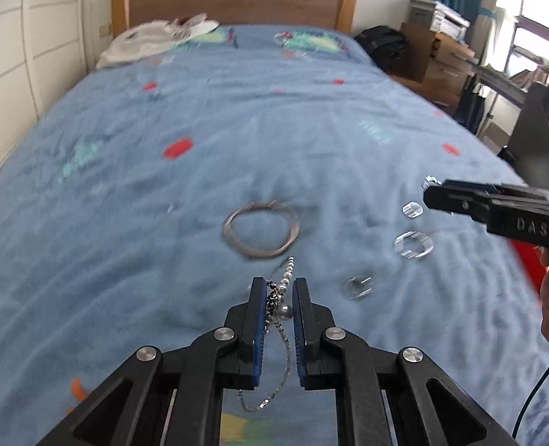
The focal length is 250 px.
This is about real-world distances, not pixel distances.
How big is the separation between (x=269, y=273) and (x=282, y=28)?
52.40 inches

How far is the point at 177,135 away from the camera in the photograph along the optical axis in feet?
1.167

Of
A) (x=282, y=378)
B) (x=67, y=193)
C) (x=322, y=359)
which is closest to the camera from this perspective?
(x=322, y=359)

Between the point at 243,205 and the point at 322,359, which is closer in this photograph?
the point at 322,359

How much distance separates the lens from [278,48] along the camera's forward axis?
0.931 m

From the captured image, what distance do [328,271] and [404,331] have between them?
90 millimetres

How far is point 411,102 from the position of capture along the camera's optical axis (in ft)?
2.083

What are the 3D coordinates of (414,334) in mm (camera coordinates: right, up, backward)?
(123, -99, -182)

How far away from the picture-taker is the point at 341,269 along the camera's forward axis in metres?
0.223

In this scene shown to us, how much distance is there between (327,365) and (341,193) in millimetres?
246

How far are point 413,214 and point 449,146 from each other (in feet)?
1.084

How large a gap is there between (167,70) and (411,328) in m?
0.865

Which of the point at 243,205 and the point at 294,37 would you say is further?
the point at 294,37

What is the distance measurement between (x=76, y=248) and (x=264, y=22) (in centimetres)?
157.2

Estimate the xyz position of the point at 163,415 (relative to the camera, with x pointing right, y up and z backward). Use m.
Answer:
(-0.032, -0.056, -0.052)

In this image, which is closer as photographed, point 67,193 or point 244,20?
point 67,193

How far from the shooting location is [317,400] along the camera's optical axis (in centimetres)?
14.7

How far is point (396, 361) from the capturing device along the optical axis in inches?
2.44

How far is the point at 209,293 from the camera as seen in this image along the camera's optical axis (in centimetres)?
19.8

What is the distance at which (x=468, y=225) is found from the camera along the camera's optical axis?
276mm

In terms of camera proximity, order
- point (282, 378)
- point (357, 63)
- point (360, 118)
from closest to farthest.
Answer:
point (282, 378) < point (360, 118) < point (357, 63)

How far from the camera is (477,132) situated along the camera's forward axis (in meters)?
1.372

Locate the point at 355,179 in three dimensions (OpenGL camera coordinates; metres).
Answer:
(0.104, 0.056, -0.312)
